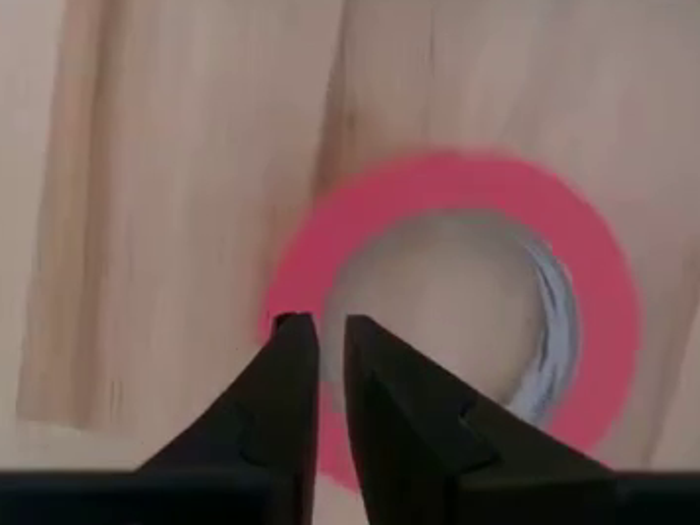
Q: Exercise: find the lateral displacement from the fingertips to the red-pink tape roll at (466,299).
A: Right by 0.057m.
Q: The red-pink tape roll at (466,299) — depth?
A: Around 0.224m.
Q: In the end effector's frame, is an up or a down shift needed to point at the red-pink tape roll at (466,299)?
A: Down.
